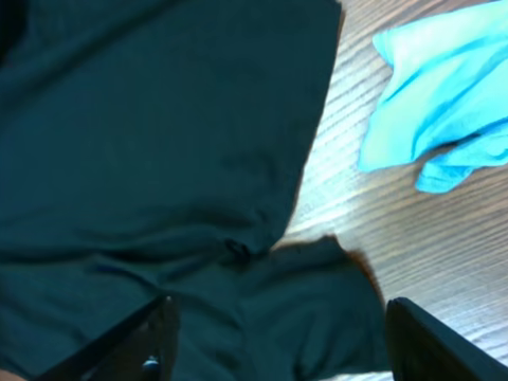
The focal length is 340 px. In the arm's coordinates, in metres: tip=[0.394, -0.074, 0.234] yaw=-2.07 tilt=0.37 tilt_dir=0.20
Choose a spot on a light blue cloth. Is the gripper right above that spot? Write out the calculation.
Light blue cloth: pixel (506, 83)
Going straight down, the gripper lands at: (343, 189)
Error right in the picture ~ 0.118 m
Error up in the picture ~ 0.089 m
Picture right, in the arm's axes = (cos(yaw), sin(yaw)) = (cos(-2.07), sin(-2.07)) = (-0.479, -0.878)
Picture up, in the arm's axes = (-sin(yaw), cos(yaw)) = (0.878, -0.479)
Move = error right * picture right + error up * picture up = 0.118 * (-0.479, -0.878) + 0.089 * (0.878, -0.479) = (0.022, -0.146) m
New position = tip + move = (0.394, -0.074) + (0.022, -0.146) = (0.416, -0.220) m
Distance to move = sqrt(0.022**2 + (-0.146)**2) = 0.148 m
Lined up (within 0.02 m)? 0.148 >= 0.02, so no
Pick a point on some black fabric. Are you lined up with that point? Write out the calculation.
Black fabric: pixel (137, 115)
Going straight down, the gripper lands at: (343, 189)
Error right in the picture ~ -0.226 m
Error up in the picture ~ 0.072 m
Picture right, in the arm's axes = (cos(yaw), sin(yaw)) = (cos(-2.07), sin(-2.07)) = (-0.479, -0.878)
Picture up, in the arm's axes = (-sin(yaw), cos(yaw)) = (0.878, -0.479)
Move = error right * picture right + error up * picture up = -0.226 * (-0.479, -0.878) + 0.072 * (0.878, -0.479) = (0.171, 0.164) m
New position = tip + move = (0.394, -0.074) + (0.171, 0.164) = (0.565, 0.090) m
Distance to move = sqrt(0.171**2 + 0.164**2) = 0.237 m
Lined up (within 0.02 m)? 0.237 >= 0.02, so no
